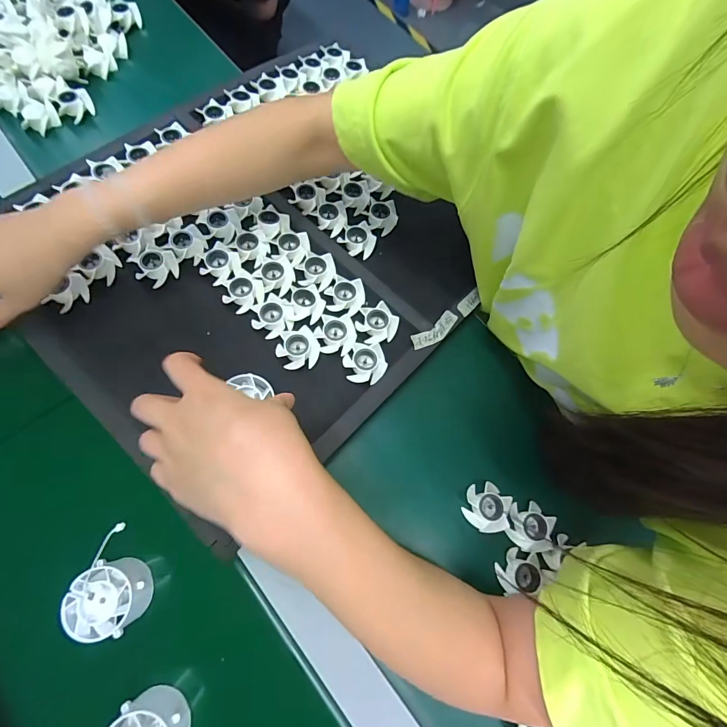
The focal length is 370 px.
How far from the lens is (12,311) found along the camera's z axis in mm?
303

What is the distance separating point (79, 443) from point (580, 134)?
0.472m

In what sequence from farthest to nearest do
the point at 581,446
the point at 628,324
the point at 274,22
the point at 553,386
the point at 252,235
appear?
the point at 274,22
the point at 252,235
the point at 553,386
the point at 581,446
the point at 628,324

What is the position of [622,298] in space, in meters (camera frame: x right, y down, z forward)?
(0.160, -0.040, 0.231)

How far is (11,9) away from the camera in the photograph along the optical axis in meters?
0.484

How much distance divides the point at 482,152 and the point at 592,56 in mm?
76

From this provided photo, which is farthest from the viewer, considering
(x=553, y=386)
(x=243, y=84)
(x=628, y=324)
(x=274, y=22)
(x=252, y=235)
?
(x=274, y=22)

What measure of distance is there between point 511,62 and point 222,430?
0.261 m

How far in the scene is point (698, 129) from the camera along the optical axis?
0.587 feet

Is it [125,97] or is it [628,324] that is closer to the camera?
[628,324]

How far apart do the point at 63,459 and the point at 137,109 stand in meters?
0.447

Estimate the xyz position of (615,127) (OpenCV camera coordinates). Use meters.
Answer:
(0.130, -0.122, 0.193)

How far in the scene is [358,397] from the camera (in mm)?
362

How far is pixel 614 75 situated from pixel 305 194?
31.9cm

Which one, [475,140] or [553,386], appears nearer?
[475,140]

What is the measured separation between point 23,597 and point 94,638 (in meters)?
0.110

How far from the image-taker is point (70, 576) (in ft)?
1.113

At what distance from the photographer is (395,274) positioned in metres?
0.421

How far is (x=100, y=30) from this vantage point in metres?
0.483

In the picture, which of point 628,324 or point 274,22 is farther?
point 274,22

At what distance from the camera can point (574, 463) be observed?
0.886ft

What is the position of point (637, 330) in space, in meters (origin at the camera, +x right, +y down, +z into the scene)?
(0.168, -0.021, 0.229)

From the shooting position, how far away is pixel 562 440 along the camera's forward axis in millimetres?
294
